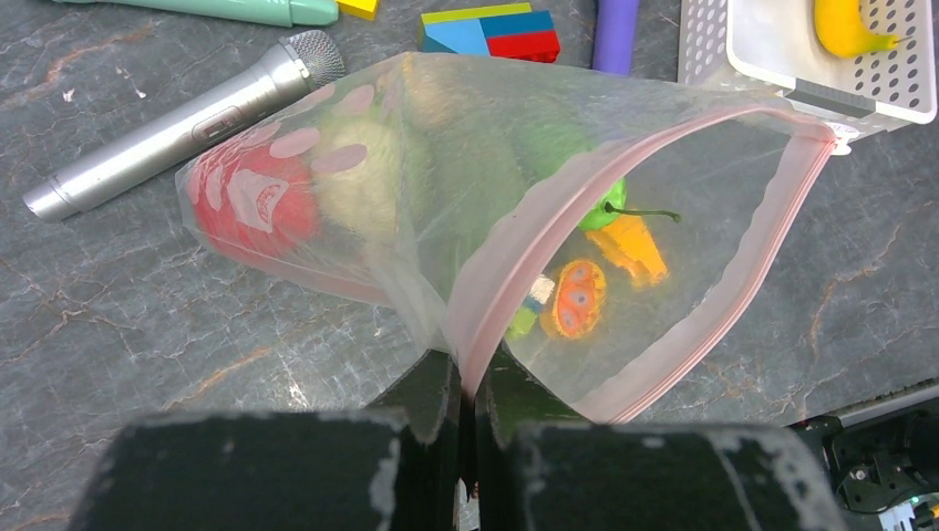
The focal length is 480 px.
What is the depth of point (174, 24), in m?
0.375
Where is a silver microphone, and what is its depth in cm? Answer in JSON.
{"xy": [301, 65], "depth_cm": 34.5}
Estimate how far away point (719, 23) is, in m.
0.415
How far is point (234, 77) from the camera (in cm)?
34.7
